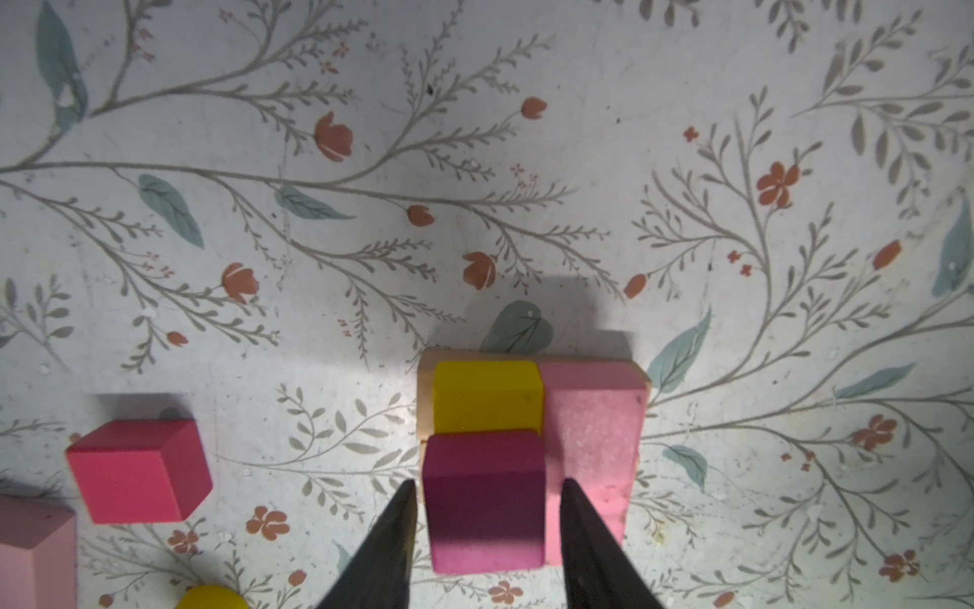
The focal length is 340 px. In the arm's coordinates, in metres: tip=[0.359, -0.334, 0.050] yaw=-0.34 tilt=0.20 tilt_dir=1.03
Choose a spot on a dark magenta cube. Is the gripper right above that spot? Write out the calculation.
Dark magenta cube: at (485, 501)
Spot straight below the gripper: (484, 503)
Offset right in the image ≈ 0.000 m
Offset up in the image ≈ 0.009 m
Image right, in the arm's axes = (cos(yaw), sin(yaw)) = (cos(-0.34), sin(-0.34)) = (0.943, -0.333)
Image up, in the arm's axes = (-sin(yaw), cos(yaw)) = (0.333, 0.943)
Move = offset right · image right + offset up · image up = 0.000 · (0.943, -0.333) + 0.009 · (0.333, 0.943) = (0.003, 0.008) m
Target = tip + move = (0.359, -0.334) + (0.003, 0.008) = (0.362, -0.326) m
Distance to move = √(0.003² + 0.008²) = 0.009 m
Lined up (within 0.02 m)? 0.009 < 0.02, so yes
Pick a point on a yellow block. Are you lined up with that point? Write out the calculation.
Yellow block: at (488, 395)
Spot straight below the gripper: (484, 503)
Offset right in the image ≈ 0.002 m
Offset up in the image ≈ 0.027 m
Image right, in the arm's axes = (cos(yaw), sin(yaw)) = (cos(-0.34), sin(-0.34)) = (0.943, -0.333)
Image up, in the arm's axes = (-sin(yaw), cos(yaw)) = (0.333, 0.943)
Move = offset right · image right + offset up · image up = 0.002 · (0.943, -0.333) + 0.027 · (0.333, 0.943) = (0.011, 0.025) m
Target = tip + move = (0.359, -0.334) + (0.011, 0.025) = (0.370, -0.309) m
Distance to move = √(0.011² + 0.025²) = 0.027 m
Lined up (within 0.02 m)? 0.027 ≥ 0.02, so no
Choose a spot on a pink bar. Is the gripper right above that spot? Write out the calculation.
Pink bar: at (594, 448)
Spot straight below the gripper: (484, 503)
Offset right in the image ≈ 0.032 m
Offset up in the image ≈ 0.011 m
Image right, in the arm's axes = (cos(yaw), sin(yaw)) = (cos(-0.34), sin(-0.34)) = (0.943, -0.333)
Image up, in the arm's axes = (-sin(yaw), cos(yaw)) = (0.333, 0.943)
Move = offset right · image right + offset up · image up = 0.032 · (0.943, -0.333) + 0.011 · (0.333, 0.943) = (0.034, 0.000) m
Target = tip + move = (0.359, -0.334) + (0.034, 0.000) = (0.393, -0.334) m
Distance to move = √(0.034² + 0.000²) = 0.034 m
Lined up (within 0.02 m)? 0.034 ≥ 0.02, so no
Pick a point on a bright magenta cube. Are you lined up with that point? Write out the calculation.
Bright magenta cube: at (140, 468)
Spot straight below the gripper: (484, 503)
Offset right in the image ≈ -0.111 m
Offset up in the image ≈ -0.004 m
Image right, in the arm's axes = (cos(yaw), sin(yaw)) = (cos(-0.34), sin(-0.34)) = (0.943, -0.333)
Image up, in the arm's axes = (-sin(yaw), cos(yaw)) = (0.333, 0.943)
Move = offset right · image right + offset up · image up = -0.111 · (0.943, -0.333) + (-0.004) · (0.333, 0.943) = (-0.106, 0.033) m
Target = tip + move = (0.359, -0.334) + (-0.106, 0.033) = (0.253, -0.301) m
Distance to move = √((-0.106)² + 0.033²) = 0.111 m
Lined up (within 0.02 m)? 0.111 ≥ 0.02, so no
